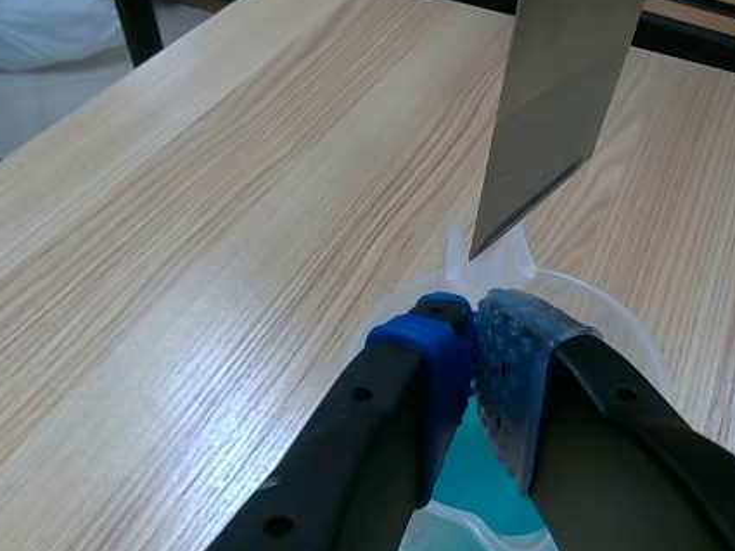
### Give the depth of the spot at pixel (70, 256) relative to the camera. Write numbers in words.
thirty-five centimetres

### How long would a straight line from the spot at pixel (460, 152) to the spot at pixel (517, 372) be? Write numbers in words.
thirty-one centimetres

### If I'm looking through this camera, how far away is the spot at pixel (223, 498)? Write numbers in words.
twenty-six centimetres

### Which is farther from the spot the photo was taken from, the spot at pixel (488, 64) or the spot at pixel (362, 263)?
the spot at pixel (488, 64)

### As seen in the photo, which lies farther from the camera: the spot at pixel (517, 372) or the spot at pixel (460, 152)?
the spot at pixel (460, 152)

